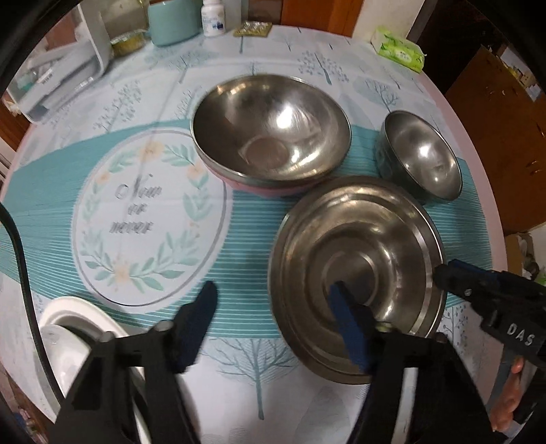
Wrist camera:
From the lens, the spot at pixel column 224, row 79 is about 238 mm away.
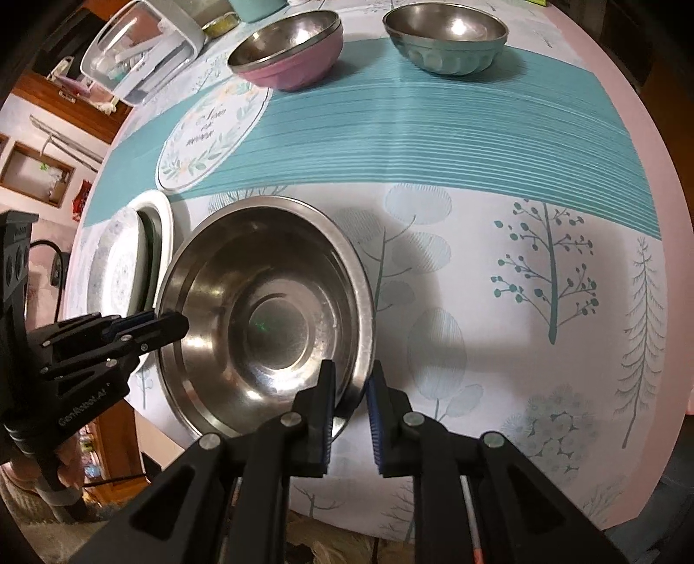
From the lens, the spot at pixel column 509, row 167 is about 146 mm away.
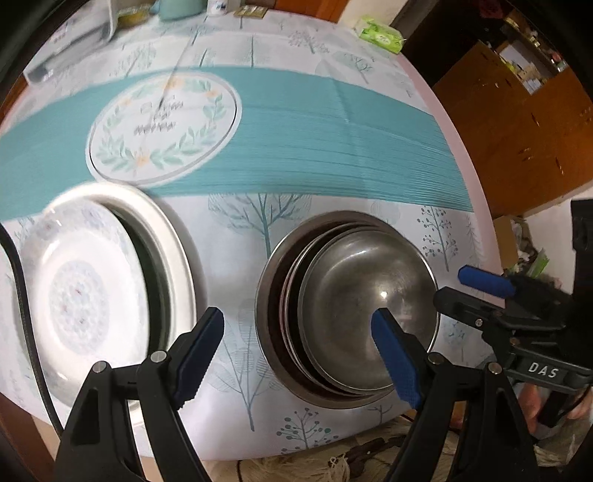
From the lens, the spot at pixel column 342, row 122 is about 268 mm away.
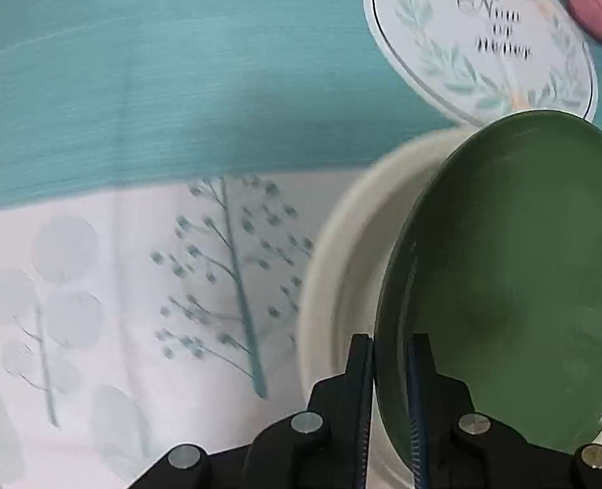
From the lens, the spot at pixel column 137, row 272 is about 183 mm away.
